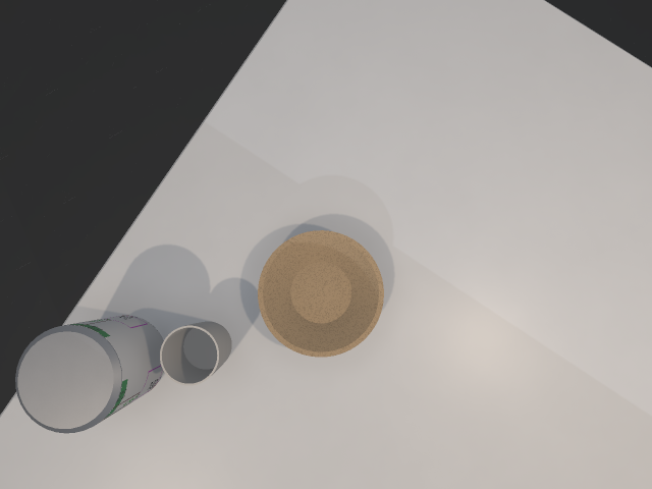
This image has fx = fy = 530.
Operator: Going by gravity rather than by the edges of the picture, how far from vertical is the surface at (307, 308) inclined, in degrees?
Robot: ~90°
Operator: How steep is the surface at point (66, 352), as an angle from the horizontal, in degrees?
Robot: ~0°
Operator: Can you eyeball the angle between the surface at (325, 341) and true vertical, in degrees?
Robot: ~45°
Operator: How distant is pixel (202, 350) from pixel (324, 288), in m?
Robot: ~0.120 meters
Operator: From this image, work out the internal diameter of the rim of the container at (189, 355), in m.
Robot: ~0.043 meters
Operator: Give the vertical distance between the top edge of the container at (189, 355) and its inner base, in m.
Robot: ~0.057 meters
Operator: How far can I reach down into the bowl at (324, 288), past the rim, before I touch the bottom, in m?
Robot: ~0.022 meters
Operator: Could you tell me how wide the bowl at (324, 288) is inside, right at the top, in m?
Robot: ~0.098 meters
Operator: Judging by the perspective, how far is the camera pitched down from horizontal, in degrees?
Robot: ~86°
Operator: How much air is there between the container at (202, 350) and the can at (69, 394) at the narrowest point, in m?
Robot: ~0.013 meters
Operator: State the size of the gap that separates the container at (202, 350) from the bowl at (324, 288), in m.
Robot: ~0.036 meters
